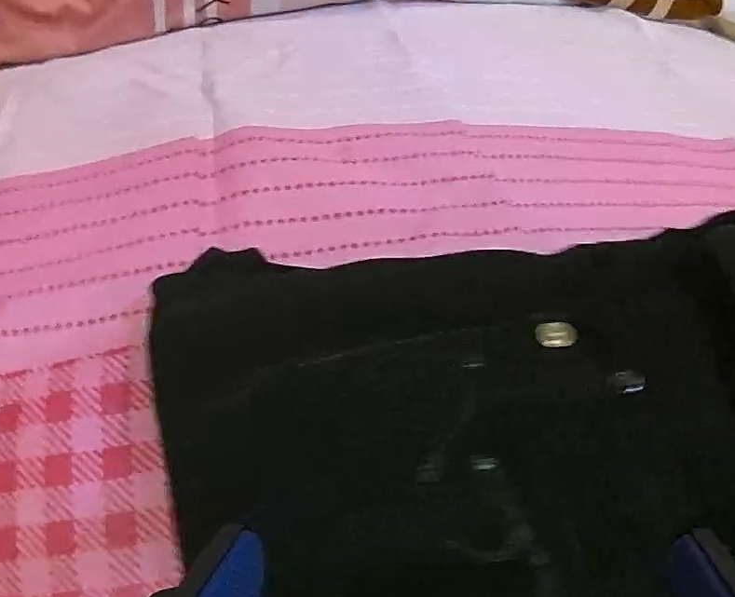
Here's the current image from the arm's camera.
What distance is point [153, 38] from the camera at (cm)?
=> 37.3cm.
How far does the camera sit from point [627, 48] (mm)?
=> 432mm.
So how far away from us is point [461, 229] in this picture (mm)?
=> 276mm.
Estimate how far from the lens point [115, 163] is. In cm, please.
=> 28.9cm.
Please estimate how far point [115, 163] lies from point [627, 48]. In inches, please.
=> 16.2in.
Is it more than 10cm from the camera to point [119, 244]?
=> Yes.
